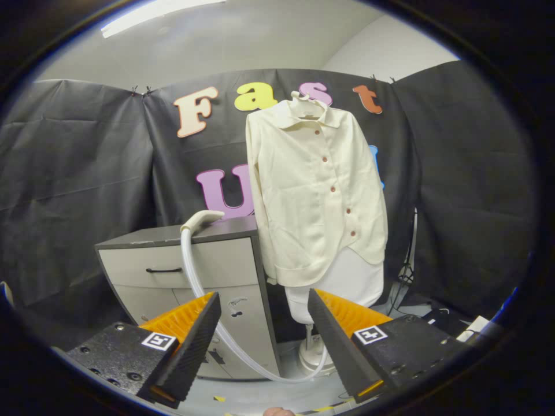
**Please report the distance between the lens and the cream button-front shirt at pixel (316, 190). (in cm) A rough figure will do. Digits only.**
52

**From the camera's viewpoint, is the white dress form at pixel (351, 283) closer in than the point at (121, 197)? Answer yes or no.**
yes

**Checking: how far is the point at (344, 120) from my camera right now? (in cm) A rough figure will do. Digits only.**
57

**Estimate the real-world distance between the cream button-front shirt at pixel (316, 190) and the white dress form at pixel (351, 283). (in cm) A rough figure will do. Digits only.**
36

**What's the z-distance of the point at (165, 186) from the camera? (in cm) A rough figure will do. Digits only.**
87

**How far away does the point at (395, 208) sit from the point where this was shot? (in cm) A rough figure will do. Digits only.**
98

**Estimate the distance between the camera and the point at (403, 257). (in cm) A rough figure will do. Digits only.**
108

**Checking: how far is the point at (205, 132) from the point at (395, 208)? (in cm) A rough figure will do. Digits only.**
118

